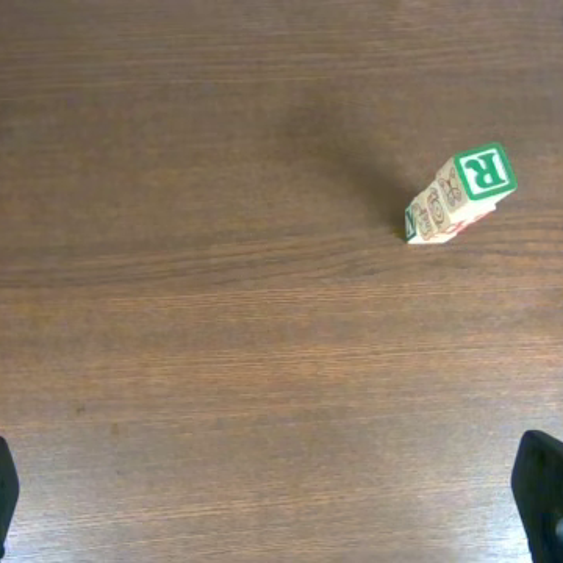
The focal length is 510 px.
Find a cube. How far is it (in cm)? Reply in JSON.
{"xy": [474, 182], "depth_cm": 28.7}
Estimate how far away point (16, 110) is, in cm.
42.4
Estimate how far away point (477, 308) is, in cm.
39.7
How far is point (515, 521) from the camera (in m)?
0.37
